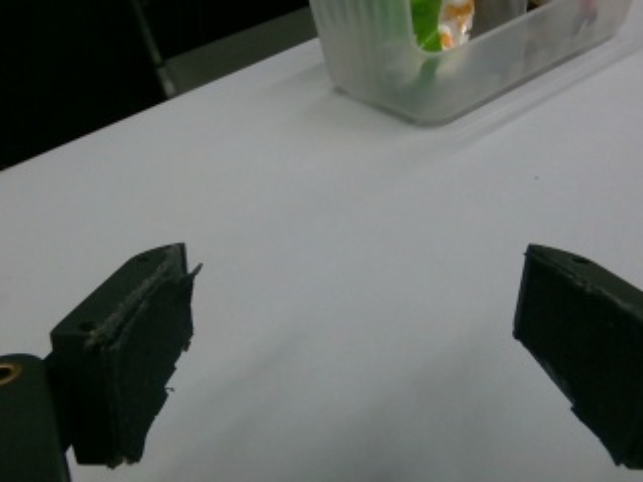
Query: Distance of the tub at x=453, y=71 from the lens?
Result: 26.6 cm
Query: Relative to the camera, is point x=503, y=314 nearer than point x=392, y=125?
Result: yes
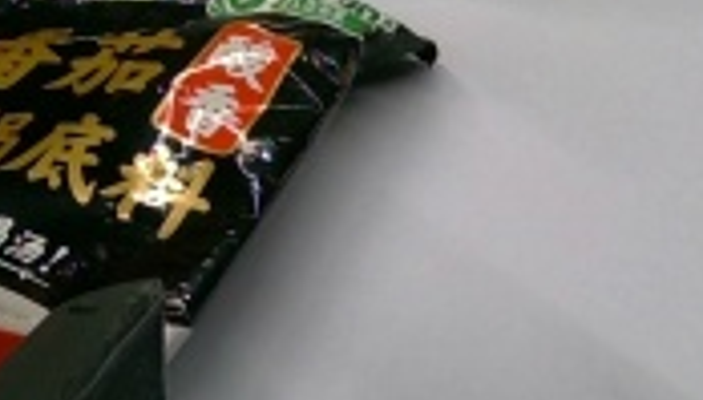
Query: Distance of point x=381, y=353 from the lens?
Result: 16.5 cm
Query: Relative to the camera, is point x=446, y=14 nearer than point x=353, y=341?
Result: no
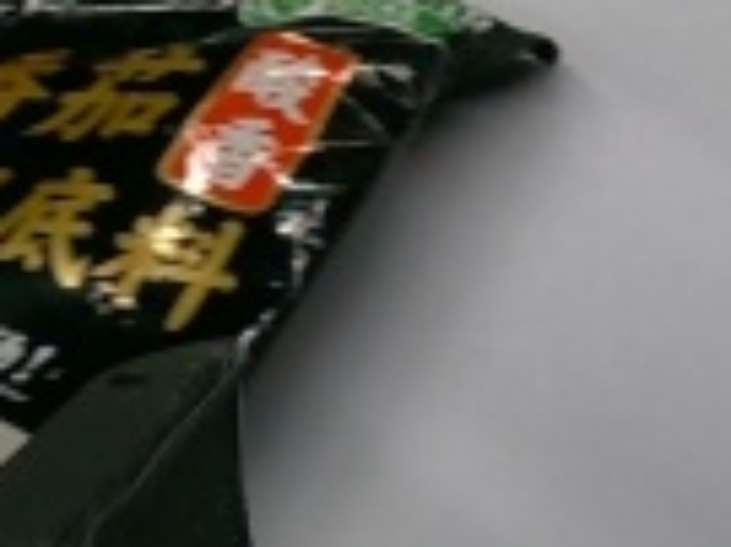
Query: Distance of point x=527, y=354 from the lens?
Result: 18.0 cm
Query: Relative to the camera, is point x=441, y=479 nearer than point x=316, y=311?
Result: yes
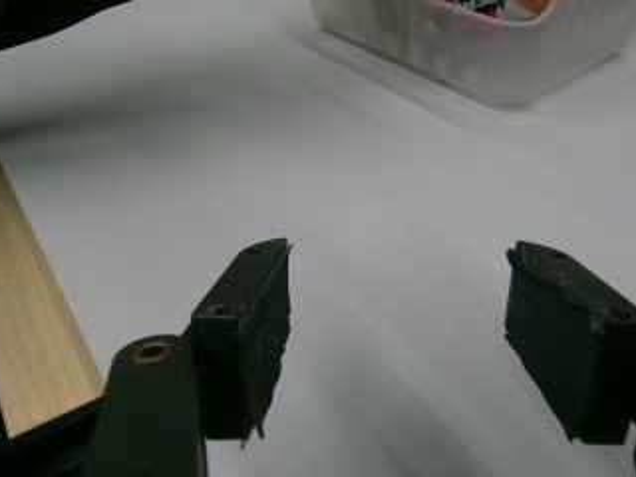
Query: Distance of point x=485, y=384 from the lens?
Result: 13.6 cm
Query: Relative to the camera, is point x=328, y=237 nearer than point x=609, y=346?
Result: no
